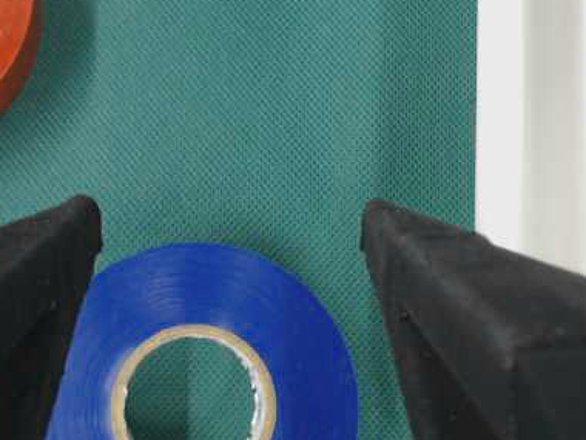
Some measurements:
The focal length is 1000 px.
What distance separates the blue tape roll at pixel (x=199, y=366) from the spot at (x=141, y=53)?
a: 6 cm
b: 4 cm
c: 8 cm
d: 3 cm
c
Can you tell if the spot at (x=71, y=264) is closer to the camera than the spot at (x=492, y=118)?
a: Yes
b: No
a
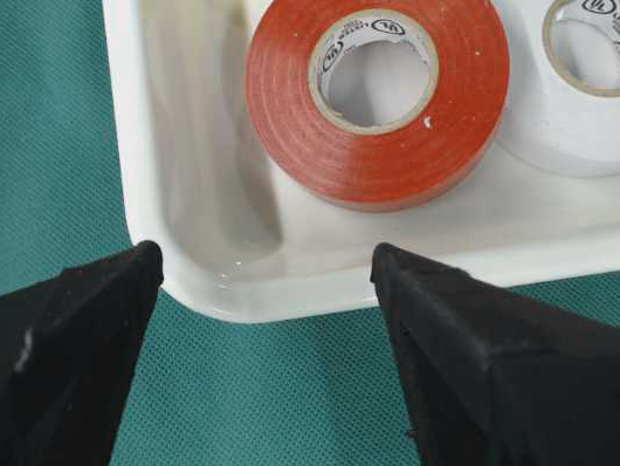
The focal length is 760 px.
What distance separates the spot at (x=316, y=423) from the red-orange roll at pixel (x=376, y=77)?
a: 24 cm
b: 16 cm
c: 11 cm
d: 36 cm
c
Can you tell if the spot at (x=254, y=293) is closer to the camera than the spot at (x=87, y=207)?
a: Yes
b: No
a
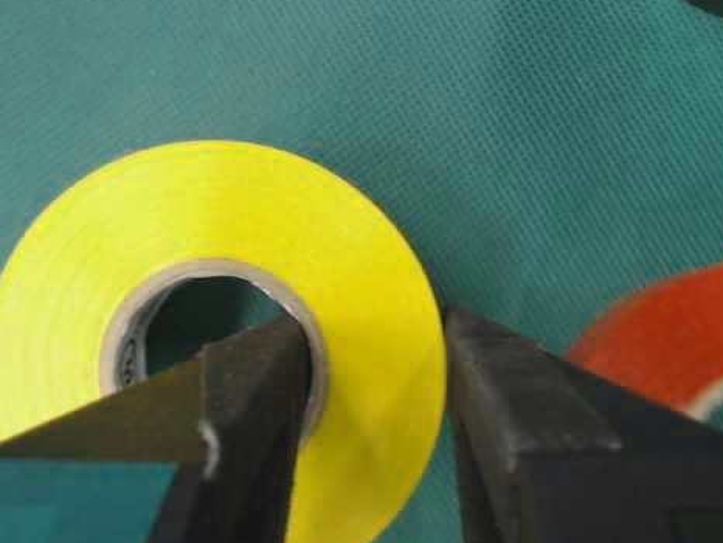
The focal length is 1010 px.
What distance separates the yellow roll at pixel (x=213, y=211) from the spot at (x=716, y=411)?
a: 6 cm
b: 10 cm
b
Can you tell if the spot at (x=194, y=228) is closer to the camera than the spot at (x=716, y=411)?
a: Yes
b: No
a
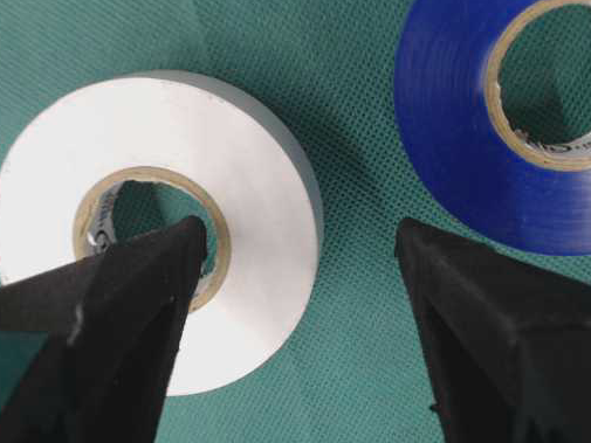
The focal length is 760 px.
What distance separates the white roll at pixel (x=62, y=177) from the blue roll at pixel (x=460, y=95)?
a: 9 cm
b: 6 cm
a
